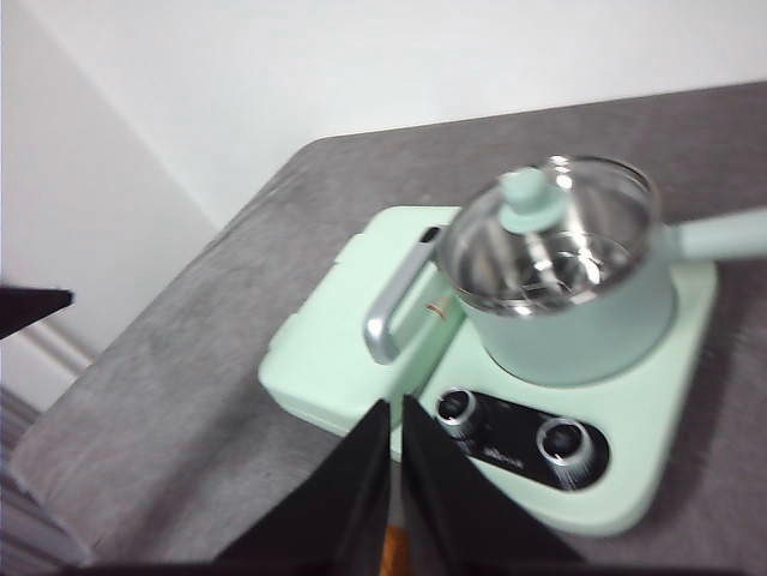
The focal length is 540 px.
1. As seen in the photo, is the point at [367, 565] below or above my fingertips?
below
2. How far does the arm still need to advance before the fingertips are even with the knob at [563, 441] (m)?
0.186 m
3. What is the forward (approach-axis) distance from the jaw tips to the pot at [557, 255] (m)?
0.310 m
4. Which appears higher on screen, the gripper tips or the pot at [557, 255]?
the pot at [557, 255]
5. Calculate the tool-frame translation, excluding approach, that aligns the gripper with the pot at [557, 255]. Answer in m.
0.132 m right; 0.062 m down
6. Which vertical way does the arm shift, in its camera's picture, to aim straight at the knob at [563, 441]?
down
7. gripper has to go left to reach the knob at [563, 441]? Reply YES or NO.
NO
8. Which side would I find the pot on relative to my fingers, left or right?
right
